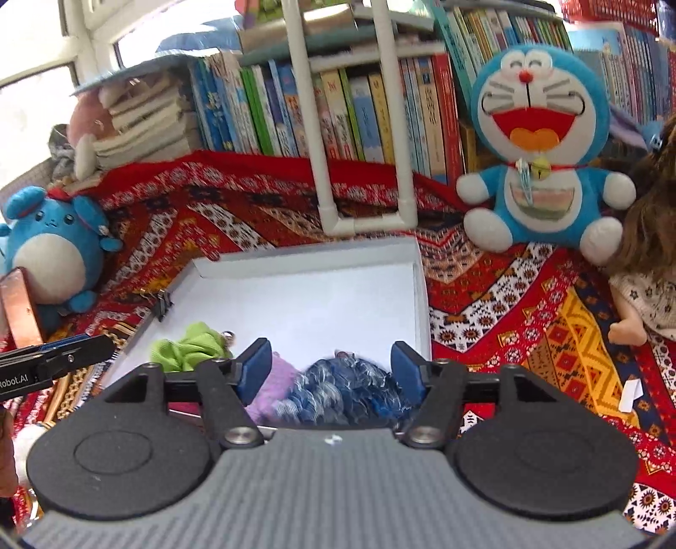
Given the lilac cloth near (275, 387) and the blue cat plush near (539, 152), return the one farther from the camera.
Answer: The blue cat plush.
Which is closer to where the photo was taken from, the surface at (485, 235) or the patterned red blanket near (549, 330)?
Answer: The patterned red blanket near (549, 330).
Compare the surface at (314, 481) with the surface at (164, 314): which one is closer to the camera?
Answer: The surface at (314, 481).
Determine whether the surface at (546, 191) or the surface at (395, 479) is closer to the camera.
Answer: The surface at (395, 479).
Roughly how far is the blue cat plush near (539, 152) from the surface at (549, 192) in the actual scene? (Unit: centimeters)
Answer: 4.4 cm.
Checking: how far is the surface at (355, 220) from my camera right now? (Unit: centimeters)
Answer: 43.4 cm.
